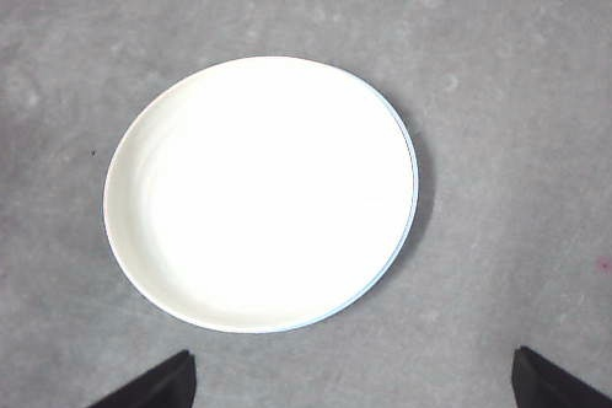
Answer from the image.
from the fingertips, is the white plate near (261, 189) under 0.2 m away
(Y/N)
N
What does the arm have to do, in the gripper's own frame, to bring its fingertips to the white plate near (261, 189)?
0.066 m to the left, 0.041 m down, 0.275 m forward
